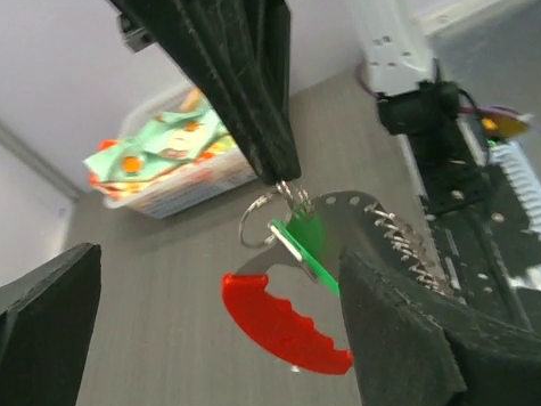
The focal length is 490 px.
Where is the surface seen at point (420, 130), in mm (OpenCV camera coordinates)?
(175, -85, 593)

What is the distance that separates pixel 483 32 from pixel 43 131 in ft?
2.739

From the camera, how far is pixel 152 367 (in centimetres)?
69.6

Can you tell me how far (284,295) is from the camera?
0.658 metres

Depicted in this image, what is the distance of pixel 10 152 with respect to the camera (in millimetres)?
997

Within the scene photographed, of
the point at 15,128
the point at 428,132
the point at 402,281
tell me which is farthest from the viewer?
the point at 15,128

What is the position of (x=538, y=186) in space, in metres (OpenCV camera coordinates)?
(0.299, -0.019, 0.579)

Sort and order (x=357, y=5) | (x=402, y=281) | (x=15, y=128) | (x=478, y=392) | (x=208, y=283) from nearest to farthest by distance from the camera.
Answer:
(x=478, y=392)
(x=402, y=281)
(x=357, y=5)
(x=208, y=283)
(x=15, y=128)

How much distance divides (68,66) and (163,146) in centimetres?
24.7

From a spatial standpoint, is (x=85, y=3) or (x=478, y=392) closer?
(x=478, y=392)

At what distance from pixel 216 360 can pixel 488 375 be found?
2.031 feet

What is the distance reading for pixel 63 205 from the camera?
1.089m

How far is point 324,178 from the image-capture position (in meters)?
0.751

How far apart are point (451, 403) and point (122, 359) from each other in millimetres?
730

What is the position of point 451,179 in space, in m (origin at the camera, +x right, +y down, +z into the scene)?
(0.222, -0.029, 0.628)

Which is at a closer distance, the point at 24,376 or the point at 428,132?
the point at 24,376

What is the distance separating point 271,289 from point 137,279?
0.274 meters

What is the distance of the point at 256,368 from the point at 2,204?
2.115 feet

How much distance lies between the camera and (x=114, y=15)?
822 millimetres

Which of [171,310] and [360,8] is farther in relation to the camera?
[171,310]

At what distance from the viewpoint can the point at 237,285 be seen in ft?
0.666

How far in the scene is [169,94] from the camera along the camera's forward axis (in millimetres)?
946

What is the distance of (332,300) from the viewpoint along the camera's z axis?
619mm
